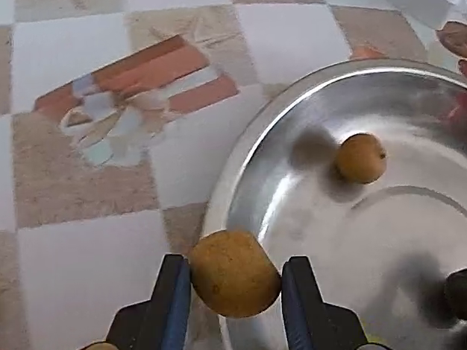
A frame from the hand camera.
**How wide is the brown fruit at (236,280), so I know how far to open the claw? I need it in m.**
0.021

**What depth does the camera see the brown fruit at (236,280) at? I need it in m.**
0.118

